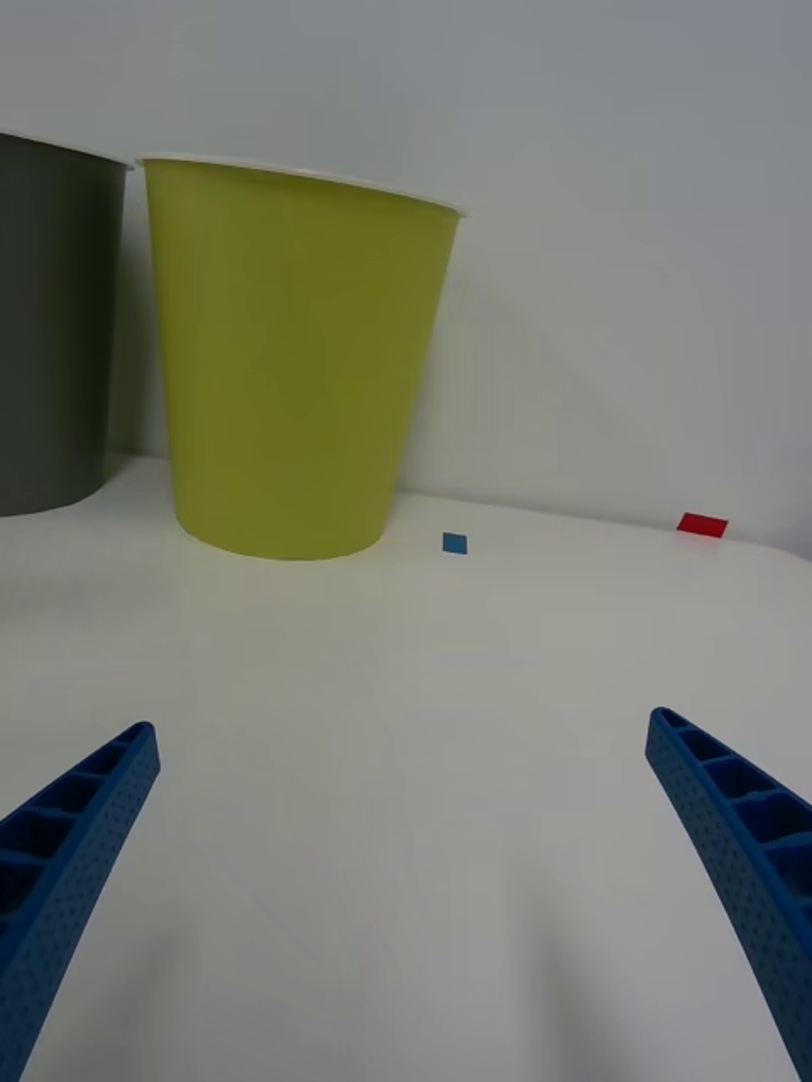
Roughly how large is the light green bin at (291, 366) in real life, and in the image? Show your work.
Physical size ≈ 22.8 cm
Edges: (233, 551), (303, 177)
Apparent size = √((303 - 233)² + (551 - 177)²) = 380 px
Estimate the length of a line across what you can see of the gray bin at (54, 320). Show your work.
Physical size ≈ 22.4 cm
Edges: (63, 149), (63, 504)
Apparent size = 504 - 149 = 355 px
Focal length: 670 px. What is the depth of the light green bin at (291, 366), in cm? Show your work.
Distance from the camera = focal length · physical size / apparent size = 670 · 22.8 / 380 = 40.2 cm
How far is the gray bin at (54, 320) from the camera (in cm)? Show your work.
Distance from the camera = focal length · physical size / apparent size = 670 · 22.4 / 355 = 42.3 cm
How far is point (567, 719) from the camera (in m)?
0.329
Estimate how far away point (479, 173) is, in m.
0.496
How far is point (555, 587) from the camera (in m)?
0.467
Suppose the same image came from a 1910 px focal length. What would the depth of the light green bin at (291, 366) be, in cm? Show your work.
Distance from the camera = focal length · physical size / apparent size = 1910 · 22.8 / 380 = 114.6 cm
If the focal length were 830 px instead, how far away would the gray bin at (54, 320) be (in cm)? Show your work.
Distance from the camera = focal length · physical size / apparent size = 830 · 22.4 / 355 = 52.4 cm
